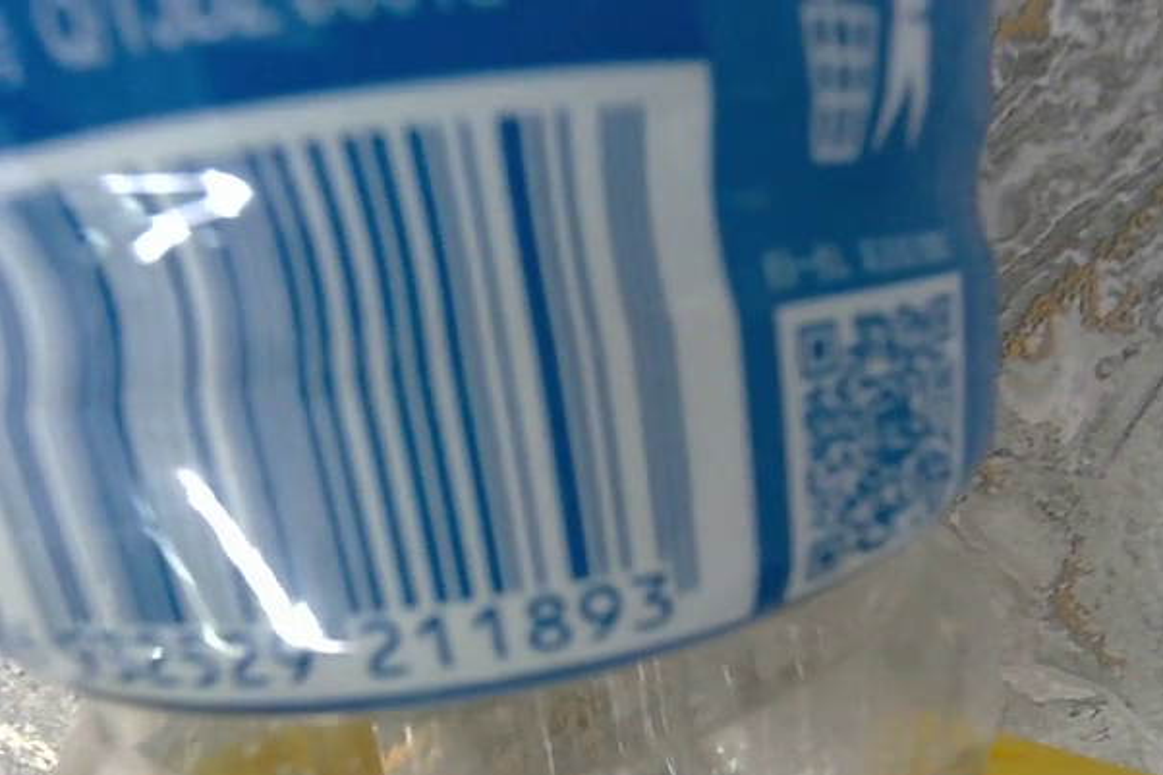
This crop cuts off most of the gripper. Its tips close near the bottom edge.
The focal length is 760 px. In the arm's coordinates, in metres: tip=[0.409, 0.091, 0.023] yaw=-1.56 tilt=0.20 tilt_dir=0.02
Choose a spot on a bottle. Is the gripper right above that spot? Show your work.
Bottle: pixel (497, 372)
Where the gripper would land: (626, 705)
Gap right in the picture ~ -0.009 m
Gap up in the picture ~ 0.050 m
Picture right, in the arm's axes = (cos(yaw), sin(yaw)) = (cos(-1.56), sin(-1.56)) = (0.011, -1.000)
Picture up, in the arm's axes = (-sin(yaw), cos(yaw)) = (1.000, 0.011)
Move = gap right * picture right + gap up * picture up = -0.009 * (0.011, -1.000) + 0.050 * (1.000, 0.011) = (0.050, 0.010) m
Target = tip + move = (0.409, 0.091) + (0.050, 0.010) = (0.459, 0.101) m
Length of the move = sqrt(0.050**2 + 0.010**2) = 0.051 m
Lined up (within 0.02 m)? 0.051 >= 0.02, so no
